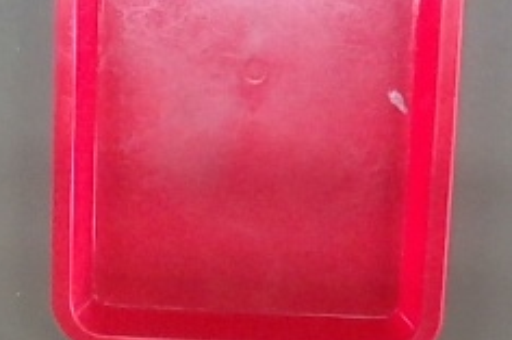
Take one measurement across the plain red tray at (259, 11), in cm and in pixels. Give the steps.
True span ≈ 26.3 cm
Opposite edges: (57, 101), (454, 118)
Span in the image = sqrt((454 - 57)^2 + (118 - 101)^2) = 397 px
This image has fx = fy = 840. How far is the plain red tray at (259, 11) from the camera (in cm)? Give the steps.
Distance from the camera = focal length * true span / span in the image = 840 * 26.3 / 397 = 55.6 cm
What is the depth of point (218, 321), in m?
0.591
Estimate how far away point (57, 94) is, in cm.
56.0
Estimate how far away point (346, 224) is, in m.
0.588
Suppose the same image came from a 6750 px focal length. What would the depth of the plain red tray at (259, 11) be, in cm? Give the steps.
Distance from the camera = focal length * true span / span in the image = 6750 * 26.3 / 397 = 447.2 cm
